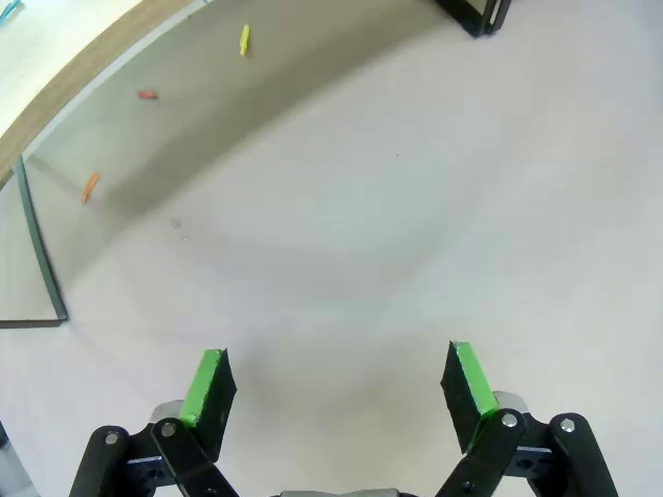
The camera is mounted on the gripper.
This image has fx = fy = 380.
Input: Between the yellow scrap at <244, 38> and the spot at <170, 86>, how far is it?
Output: Around 7.0 cm
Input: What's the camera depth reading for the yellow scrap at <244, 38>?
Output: Around 26.3 cm
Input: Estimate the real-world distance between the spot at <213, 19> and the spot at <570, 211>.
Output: Around 31.5 cm
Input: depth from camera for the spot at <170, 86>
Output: Around 26.7 cm
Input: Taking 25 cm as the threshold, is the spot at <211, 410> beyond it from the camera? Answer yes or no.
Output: No
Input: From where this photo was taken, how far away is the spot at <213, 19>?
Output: Around 27.0 cm
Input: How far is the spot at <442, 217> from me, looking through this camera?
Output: Around 23.3 cm
